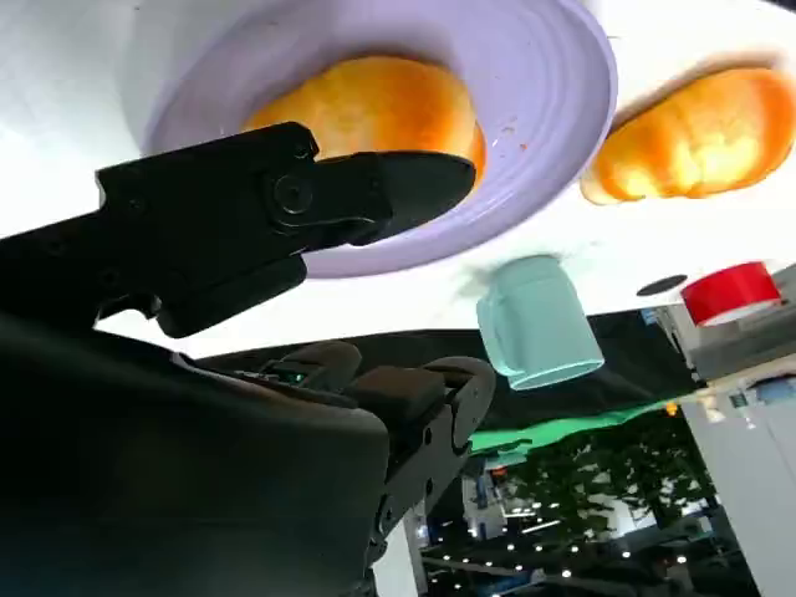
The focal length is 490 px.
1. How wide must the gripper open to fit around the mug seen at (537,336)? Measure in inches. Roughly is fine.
Maybe 3 in.
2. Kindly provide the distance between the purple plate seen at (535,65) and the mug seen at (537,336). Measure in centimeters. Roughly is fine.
That's roughly 23 cm.
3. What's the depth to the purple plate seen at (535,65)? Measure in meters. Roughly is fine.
Depth: 0.19 m.
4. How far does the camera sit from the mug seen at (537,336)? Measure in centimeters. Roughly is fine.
Somewhere near 38 cm.
